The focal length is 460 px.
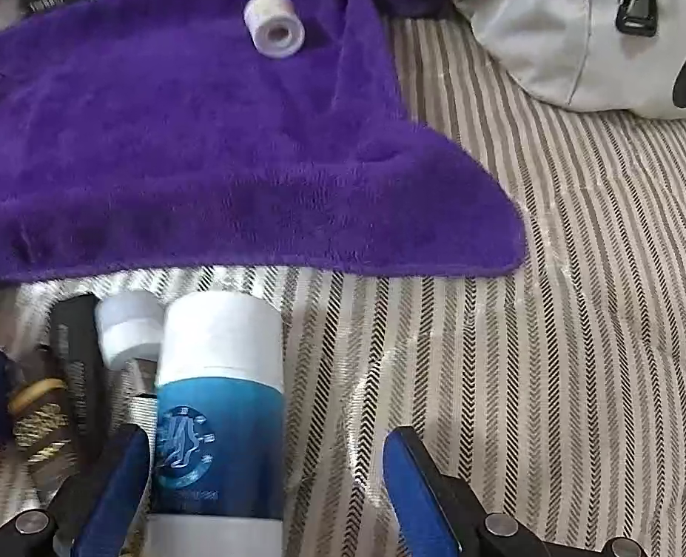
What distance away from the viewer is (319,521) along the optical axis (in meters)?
0.119

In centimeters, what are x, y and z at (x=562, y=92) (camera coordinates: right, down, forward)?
(12.3, -10.2, 21.4)

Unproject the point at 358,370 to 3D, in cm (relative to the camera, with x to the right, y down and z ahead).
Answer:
(0.5, 2.9, 14.5)

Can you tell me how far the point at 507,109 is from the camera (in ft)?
0.726

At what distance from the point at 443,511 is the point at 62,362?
0.420ft

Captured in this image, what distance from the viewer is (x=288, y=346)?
14.8 centimetres

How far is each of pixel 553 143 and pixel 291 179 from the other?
0.148 m

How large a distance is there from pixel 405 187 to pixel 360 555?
11.2 cm

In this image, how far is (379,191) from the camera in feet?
0.459

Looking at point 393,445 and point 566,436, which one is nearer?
point 393,445

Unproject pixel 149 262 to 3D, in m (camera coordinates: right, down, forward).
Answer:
(-0.072, -0.007, 0.159)

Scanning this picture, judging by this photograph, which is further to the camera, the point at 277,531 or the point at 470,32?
the point at 470,32

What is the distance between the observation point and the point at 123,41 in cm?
25.6

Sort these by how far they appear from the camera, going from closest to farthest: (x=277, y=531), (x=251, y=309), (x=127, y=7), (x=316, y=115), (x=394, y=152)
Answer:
(x=277, y=531) → (x=251, y=309) → (x=394, y=152) → (x=316, y=115) → (x=127, y=7)

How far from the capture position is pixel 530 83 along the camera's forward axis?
0.733ft

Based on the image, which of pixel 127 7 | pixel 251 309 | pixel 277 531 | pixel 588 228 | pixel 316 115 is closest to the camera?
pixel 277 531

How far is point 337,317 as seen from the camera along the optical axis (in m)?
0.154

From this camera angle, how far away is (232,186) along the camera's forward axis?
5.46 inches

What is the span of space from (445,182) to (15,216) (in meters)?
0.154

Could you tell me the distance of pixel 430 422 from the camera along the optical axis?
136mm

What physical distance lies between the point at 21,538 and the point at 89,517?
1.4 cm

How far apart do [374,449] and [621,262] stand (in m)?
0.132

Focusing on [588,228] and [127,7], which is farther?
[127,7]
